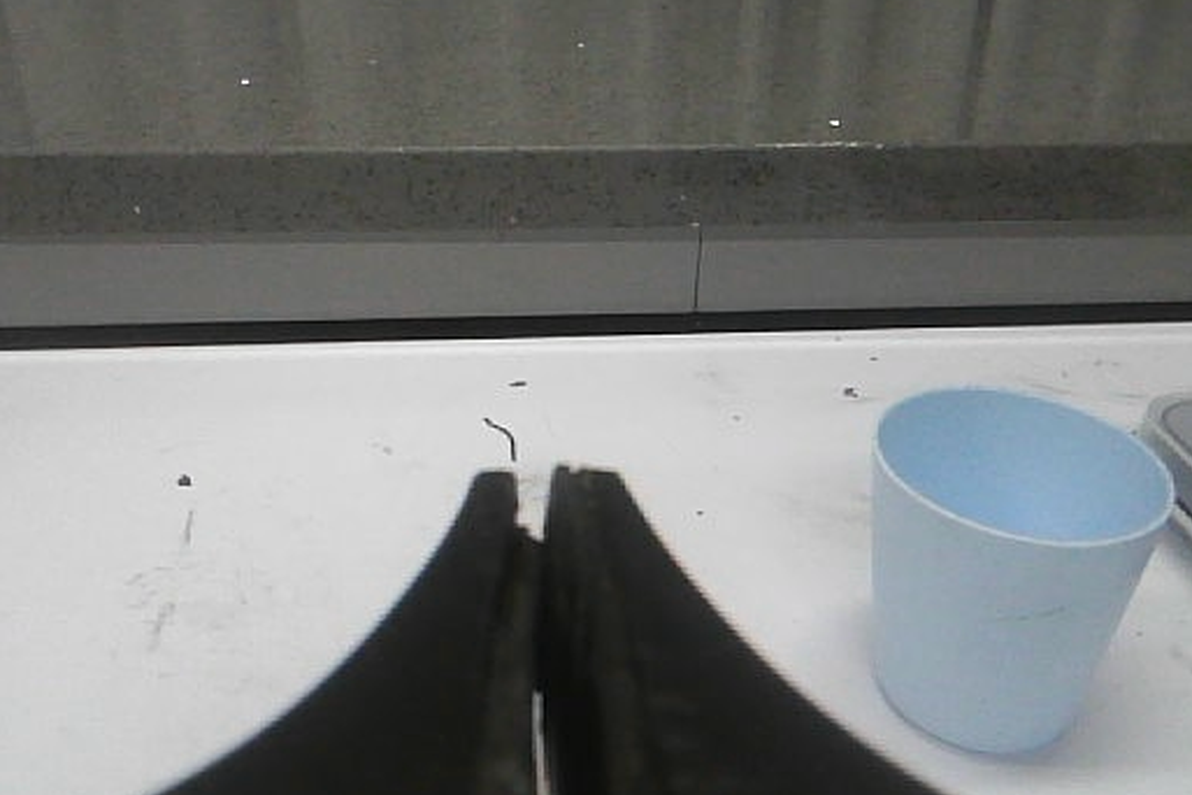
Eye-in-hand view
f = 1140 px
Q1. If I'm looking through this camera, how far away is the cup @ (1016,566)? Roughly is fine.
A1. 28 cm

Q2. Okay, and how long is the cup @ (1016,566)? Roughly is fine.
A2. 10 cm

